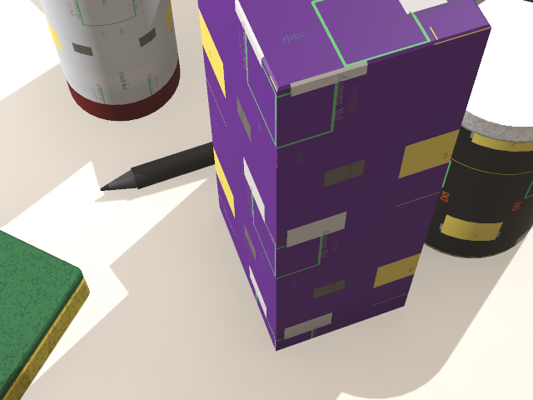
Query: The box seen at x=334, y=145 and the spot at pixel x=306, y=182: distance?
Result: 1.9 cm
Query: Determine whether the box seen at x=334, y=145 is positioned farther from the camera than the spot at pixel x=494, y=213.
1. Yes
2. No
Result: 2
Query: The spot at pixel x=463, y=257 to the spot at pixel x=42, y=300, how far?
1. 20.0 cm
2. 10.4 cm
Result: 1
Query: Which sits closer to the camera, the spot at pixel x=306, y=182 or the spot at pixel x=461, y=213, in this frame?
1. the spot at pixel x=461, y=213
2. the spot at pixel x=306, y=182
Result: 2
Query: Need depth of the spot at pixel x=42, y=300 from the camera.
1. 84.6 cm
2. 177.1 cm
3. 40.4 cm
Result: 3
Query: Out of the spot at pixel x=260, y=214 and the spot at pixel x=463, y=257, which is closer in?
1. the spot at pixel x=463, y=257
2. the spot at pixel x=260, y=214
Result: 2
